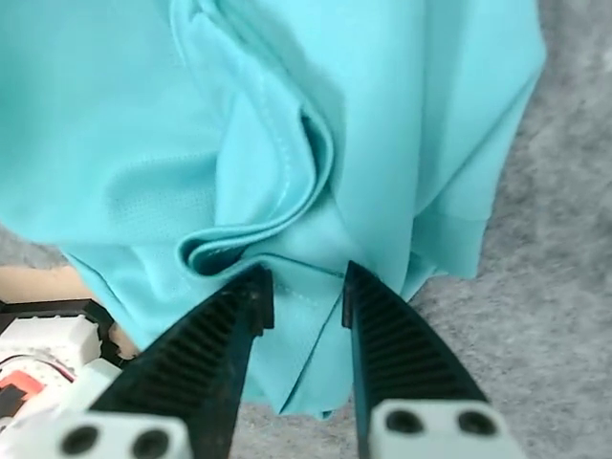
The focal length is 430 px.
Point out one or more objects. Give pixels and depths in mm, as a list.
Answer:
- teal shirt (144, 115): 129 mm

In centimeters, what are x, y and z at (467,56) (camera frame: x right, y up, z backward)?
(3.9, 3.9, -10.2)

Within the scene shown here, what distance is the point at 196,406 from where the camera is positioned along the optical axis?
3.28 inches

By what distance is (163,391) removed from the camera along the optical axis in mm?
86

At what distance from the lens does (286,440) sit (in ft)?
0.815

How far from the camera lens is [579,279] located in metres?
0.140

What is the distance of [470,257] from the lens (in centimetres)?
13.2

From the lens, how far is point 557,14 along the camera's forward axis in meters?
0.098

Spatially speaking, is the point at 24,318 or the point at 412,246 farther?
the point at 24,318

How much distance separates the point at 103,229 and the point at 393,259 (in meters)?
0.093

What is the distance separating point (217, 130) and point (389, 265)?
66 mm

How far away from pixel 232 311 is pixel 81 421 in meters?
0.044

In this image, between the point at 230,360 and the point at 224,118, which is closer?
the point at 230,360

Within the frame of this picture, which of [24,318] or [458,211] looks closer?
[458,211]

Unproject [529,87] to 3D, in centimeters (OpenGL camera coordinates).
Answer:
(5.4, 3.2, -10.3)

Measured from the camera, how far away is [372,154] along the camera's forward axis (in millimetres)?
117

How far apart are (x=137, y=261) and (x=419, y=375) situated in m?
0.114

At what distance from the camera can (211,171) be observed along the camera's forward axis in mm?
135
